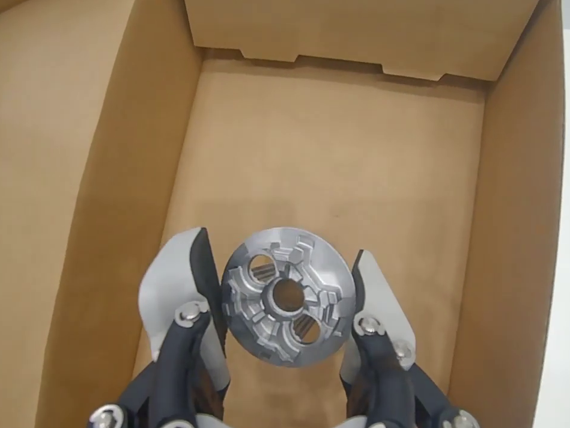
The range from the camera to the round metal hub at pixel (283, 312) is 11.8 cm.
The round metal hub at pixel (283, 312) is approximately 5.4 cm in width.
